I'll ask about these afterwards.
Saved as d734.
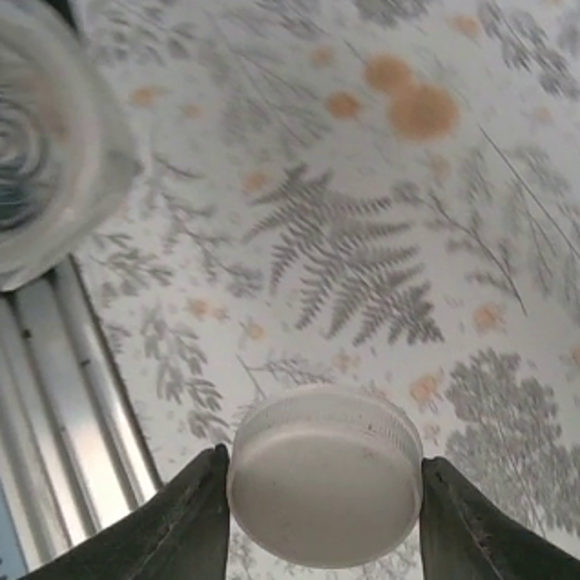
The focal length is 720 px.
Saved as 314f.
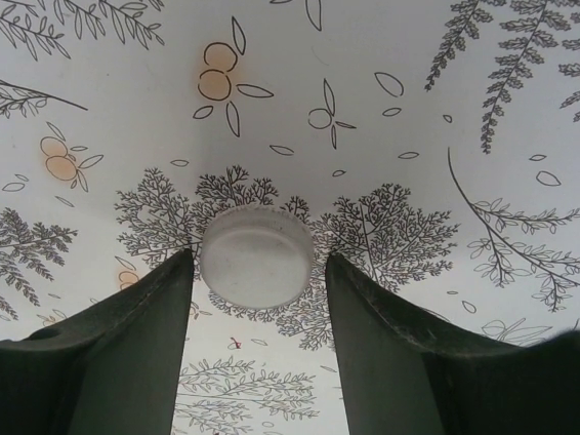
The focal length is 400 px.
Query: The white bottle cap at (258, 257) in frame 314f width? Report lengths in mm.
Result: 38
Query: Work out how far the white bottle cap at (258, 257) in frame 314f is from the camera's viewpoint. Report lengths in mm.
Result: 136
